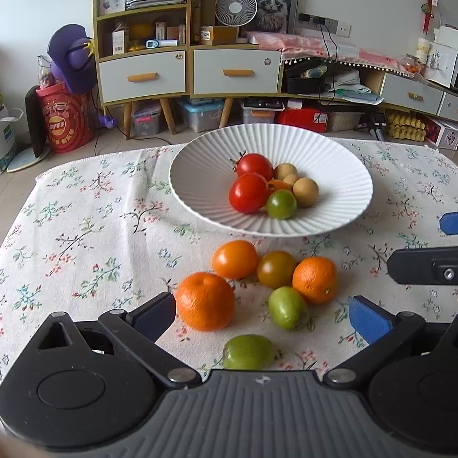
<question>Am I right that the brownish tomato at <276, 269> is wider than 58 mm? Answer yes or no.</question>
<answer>No.</answer>
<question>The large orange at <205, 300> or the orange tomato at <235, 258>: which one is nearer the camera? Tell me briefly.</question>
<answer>Closer: the large orange</answer>
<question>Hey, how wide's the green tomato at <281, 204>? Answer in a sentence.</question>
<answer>My estimate is 28 mm.</answer>
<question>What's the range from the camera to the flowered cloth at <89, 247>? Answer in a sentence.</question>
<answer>The flowered cloth at <89, 247> sits about 231 mm away.</answer>
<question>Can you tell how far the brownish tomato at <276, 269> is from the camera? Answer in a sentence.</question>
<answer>That's 209 mm.</answer>
